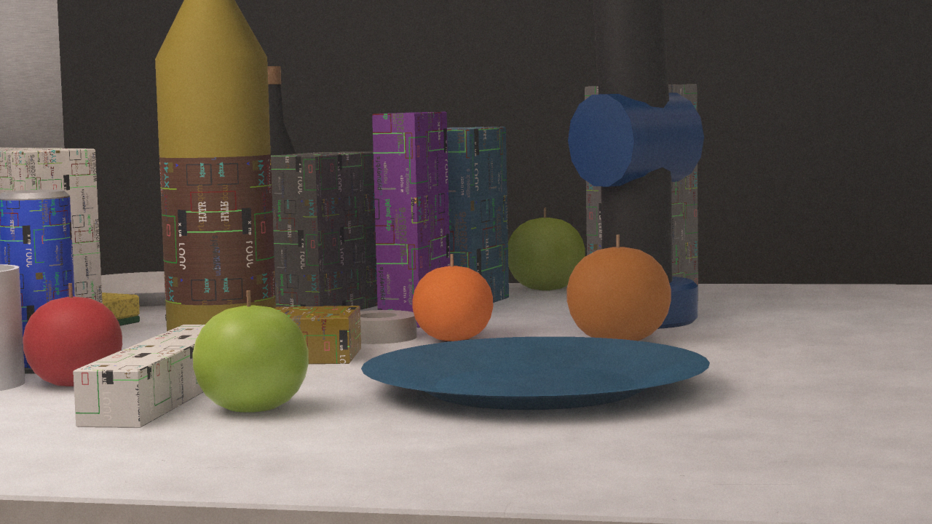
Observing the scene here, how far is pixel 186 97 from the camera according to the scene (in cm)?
118.6

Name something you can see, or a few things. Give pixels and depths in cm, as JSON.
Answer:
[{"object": "box", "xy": [137, 381], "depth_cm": 93.5}]

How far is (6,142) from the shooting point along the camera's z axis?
3.544 metres

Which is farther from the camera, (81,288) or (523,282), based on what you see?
(523,282)

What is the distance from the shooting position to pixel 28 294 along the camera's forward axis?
1.130m

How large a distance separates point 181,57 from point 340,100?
626mm

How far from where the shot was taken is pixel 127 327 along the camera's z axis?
1.369 meters

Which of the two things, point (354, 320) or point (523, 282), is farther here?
point (523, 282)

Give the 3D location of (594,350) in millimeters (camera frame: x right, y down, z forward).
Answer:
(93, 64, 1116)

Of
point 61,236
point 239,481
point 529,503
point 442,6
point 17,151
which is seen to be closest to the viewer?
point 529,503

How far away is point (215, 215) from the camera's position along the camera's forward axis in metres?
1.194

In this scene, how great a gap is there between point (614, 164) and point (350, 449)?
0.496 meters

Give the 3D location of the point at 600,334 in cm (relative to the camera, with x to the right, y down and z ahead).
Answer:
(10.5, 5.7, 120.2)

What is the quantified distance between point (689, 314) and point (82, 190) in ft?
1.689

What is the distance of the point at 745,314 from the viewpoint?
1.371 meters

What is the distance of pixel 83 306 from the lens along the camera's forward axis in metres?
1.068

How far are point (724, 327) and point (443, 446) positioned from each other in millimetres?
486

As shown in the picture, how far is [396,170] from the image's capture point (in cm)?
132.1
